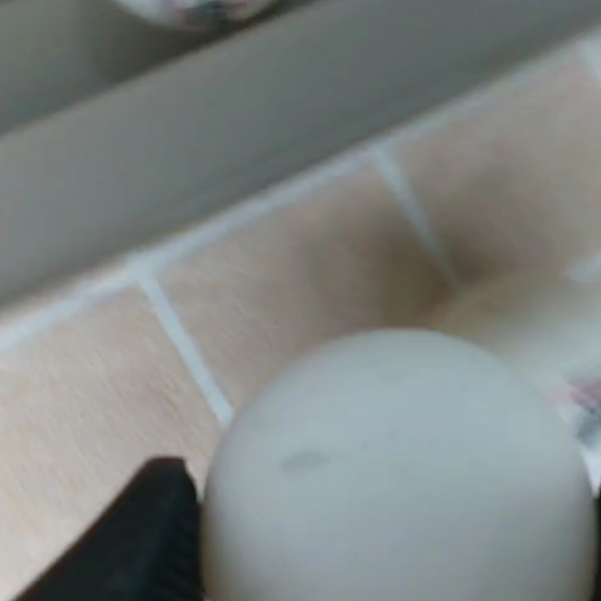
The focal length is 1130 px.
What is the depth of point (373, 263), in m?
0.20
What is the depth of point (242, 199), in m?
0.11
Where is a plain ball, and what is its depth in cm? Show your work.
Location: (398, 541)
Edge pixels: (203, 517), (595, 517)
Size in pixels = 595 − 203 = 392 px
True size ≈ 3.7 cm
Distance from the camera = focal length × true size / size in pixels = 1130 × 3.7 / 392 = 10.7 cm
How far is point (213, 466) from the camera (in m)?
0.11
